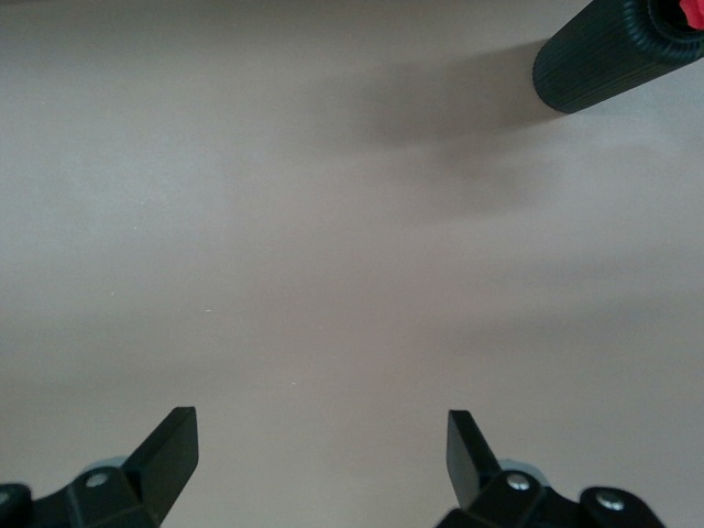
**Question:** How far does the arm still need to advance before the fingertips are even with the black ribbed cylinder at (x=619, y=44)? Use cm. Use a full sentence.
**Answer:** Along the gripper's pointing direction, the black ribbed cylinder at (x=619, y=44) lies ahead of the fingertips by 22.8 cm.

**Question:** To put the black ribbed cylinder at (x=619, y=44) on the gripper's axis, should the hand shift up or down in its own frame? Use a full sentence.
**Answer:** In the end effector's frame, the vertical direction toward the black ribbed cylinder at (x=619, y=44) is up.

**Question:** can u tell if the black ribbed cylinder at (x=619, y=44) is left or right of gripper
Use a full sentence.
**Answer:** Horizontally, the black ribbed cylinder at (x=619, y=44) is offset from the gripper to the right.

